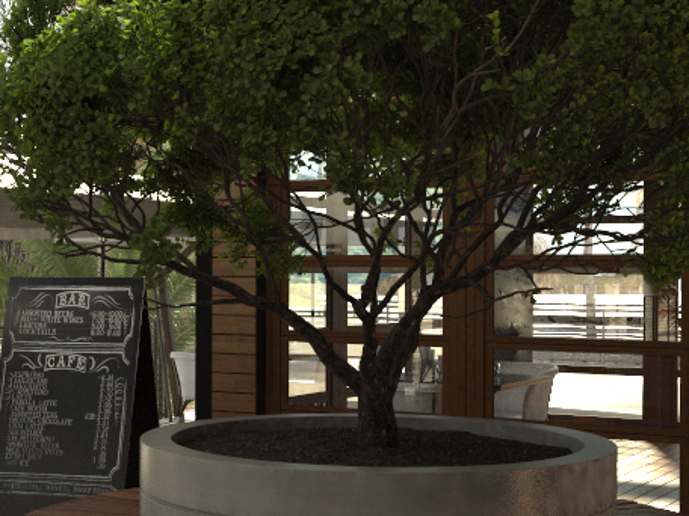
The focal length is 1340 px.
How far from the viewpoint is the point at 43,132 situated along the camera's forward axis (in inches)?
141

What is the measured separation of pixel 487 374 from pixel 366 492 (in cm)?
371

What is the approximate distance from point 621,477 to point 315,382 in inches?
73.6

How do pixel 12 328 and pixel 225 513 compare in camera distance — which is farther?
pixel 12 328

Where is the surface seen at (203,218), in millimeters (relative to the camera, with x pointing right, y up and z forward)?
(-577, 163, 5444)

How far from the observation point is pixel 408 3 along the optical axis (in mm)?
3285

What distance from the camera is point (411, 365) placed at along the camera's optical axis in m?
7.71

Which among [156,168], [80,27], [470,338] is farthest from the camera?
[470,338]

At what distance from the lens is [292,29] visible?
10.6 feet

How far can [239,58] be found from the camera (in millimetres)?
3265

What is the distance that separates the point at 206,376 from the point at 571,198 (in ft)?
11.2

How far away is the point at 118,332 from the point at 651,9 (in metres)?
4.00

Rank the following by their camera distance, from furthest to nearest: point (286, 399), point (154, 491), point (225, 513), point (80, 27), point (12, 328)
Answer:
1. point (286, 399)
2. point (12, 328)
3. point (154, 491)
4. point (225, 513)
5. point (80, 27)

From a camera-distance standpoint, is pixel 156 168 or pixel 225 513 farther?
pixel 156 168

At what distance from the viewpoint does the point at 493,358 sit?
748 centimetres

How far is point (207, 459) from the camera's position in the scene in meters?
4.05

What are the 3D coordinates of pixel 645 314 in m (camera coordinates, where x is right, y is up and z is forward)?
(1.55, -0.29, 7.11)

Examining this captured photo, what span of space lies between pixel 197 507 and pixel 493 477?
2.95ft

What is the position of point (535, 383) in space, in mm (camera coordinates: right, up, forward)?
(1025, -684, 7375)

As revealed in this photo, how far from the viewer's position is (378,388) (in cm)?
426

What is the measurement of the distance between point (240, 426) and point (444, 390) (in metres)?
2.63

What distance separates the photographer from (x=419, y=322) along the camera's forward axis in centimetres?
434

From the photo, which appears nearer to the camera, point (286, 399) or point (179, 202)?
point (179, 202)
